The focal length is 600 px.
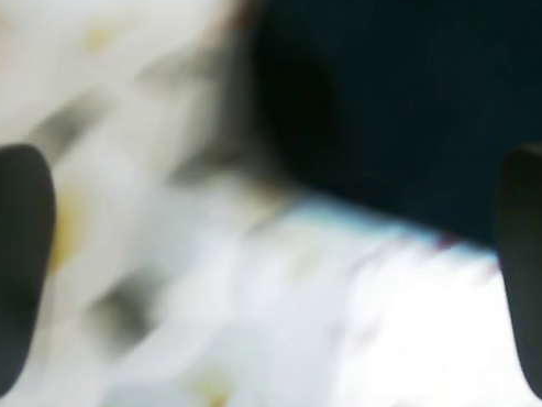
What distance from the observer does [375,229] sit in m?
0.15

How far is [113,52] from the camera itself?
12.5 cm

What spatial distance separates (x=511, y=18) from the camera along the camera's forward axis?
0.14 meters

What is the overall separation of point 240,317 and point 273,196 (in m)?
0.03

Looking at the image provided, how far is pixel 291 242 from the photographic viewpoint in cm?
14.1

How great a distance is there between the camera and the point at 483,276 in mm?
159

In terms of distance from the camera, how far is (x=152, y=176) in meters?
0.13

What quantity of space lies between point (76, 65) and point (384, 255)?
3.28 inches

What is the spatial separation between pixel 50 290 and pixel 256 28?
0.07 meters

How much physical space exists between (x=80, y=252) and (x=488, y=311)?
0.11m

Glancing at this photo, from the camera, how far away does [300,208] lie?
14.1 cm

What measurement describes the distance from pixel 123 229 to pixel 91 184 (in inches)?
0.46

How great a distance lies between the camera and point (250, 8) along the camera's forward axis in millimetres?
133

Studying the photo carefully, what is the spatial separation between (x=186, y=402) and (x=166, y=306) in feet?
0.07

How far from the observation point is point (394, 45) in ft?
0.41

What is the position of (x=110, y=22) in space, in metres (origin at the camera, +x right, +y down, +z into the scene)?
(-0.033, -0.037, 0.124)

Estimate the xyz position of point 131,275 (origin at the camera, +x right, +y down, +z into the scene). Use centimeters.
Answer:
(-3.0, 1.6, 13.0)

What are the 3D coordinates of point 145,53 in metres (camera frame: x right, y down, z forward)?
(-0.026, -0.031, 0.127)
